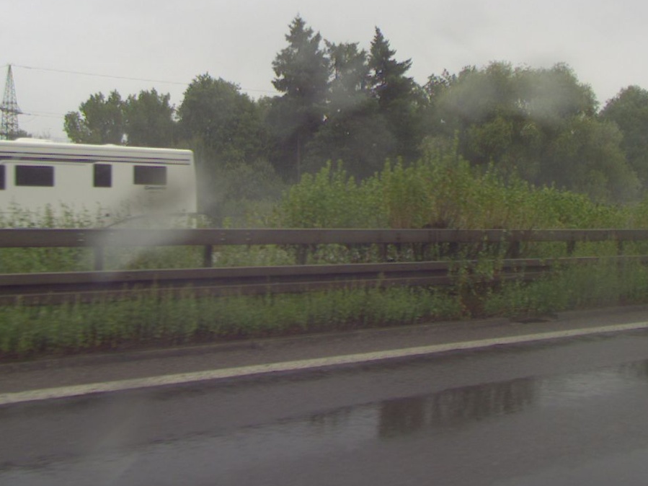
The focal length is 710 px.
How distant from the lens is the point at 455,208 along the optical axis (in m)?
9.80

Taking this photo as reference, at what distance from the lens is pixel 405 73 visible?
63.5 metres

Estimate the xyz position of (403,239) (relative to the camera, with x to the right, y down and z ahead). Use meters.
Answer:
(1.10, -0.05, 10.26)

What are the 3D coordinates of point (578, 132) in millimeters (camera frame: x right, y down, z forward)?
(19488, -8311, 57160)

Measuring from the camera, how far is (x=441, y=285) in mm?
9885

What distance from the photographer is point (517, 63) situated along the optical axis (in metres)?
59.3

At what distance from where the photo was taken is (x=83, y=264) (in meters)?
7.89

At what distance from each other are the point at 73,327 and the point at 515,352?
659 cm

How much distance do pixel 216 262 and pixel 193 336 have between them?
65.3 inches

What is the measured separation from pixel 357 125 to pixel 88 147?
132 feet

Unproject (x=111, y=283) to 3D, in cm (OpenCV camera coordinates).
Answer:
(-217, 40, 707)

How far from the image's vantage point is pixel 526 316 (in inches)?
409

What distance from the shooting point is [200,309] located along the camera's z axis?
750cm

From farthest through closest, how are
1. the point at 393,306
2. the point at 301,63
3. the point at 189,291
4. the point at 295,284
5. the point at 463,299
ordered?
the point at 301,63 > the point at 463,299 > the point at 393,306 > the point at 295,284 > the point at 189,291

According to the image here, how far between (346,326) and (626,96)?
76713mm

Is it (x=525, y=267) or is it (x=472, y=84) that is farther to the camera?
(x=472, y=84)

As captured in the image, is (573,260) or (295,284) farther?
(573,260)

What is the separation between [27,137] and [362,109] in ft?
139

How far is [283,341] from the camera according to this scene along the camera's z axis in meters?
7.83

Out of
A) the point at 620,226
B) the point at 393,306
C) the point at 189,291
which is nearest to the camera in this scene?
the point at 189,291

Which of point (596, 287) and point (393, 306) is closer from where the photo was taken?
point (393, 306)

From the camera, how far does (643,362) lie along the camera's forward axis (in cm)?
1395

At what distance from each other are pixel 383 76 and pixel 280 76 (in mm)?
10240
